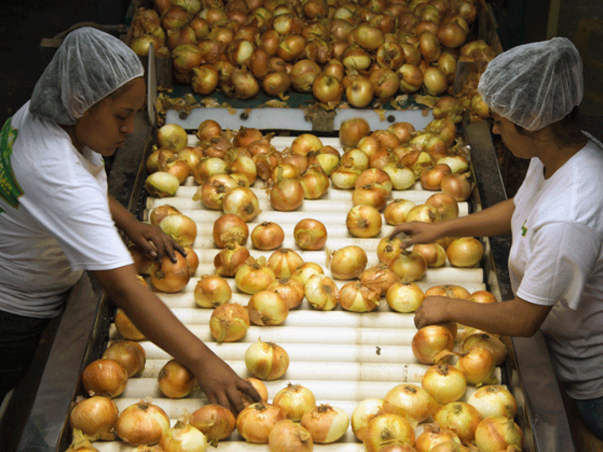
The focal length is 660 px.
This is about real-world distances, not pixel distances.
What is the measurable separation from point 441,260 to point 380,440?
36.6 inches

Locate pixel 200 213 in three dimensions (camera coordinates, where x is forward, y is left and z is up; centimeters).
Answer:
(268, 41, 5)

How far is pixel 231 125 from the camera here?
3214 mm

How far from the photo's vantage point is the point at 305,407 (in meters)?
1.85

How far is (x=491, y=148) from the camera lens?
2937 mm

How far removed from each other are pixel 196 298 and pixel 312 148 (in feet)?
3.47

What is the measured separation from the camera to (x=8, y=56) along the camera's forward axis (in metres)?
7.21

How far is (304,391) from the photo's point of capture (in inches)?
74.0

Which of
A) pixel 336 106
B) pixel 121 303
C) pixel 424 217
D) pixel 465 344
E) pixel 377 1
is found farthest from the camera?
pixel 377 1

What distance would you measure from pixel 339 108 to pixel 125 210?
4.43 ft

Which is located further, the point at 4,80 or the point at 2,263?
the point at 4,80

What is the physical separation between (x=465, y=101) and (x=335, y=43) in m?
0.84

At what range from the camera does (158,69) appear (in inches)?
129

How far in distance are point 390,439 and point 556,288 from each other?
58 centimetres

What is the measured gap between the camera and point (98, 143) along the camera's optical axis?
5.93 ft

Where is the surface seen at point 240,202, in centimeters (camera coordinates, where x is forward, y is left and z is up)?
(260, 24, 9)

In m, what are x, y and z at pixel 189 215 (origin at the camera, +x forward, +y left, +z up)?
(2.68, 0.46, 0.04)

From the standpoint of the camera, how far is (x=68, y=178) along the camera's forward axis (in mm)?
1680

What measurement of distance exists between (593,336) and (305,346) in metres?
0.88

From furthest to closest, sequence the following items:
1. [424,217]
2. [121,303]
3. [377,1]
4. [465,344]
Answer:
[377,1]
[424,217]
[465,344]
[121,303]

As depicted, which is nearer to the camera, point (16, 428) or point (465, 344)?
point (465, 344)

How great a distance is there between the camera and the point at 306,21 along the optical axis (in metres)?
3.76

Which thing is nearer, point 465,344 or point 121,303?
point 121,303
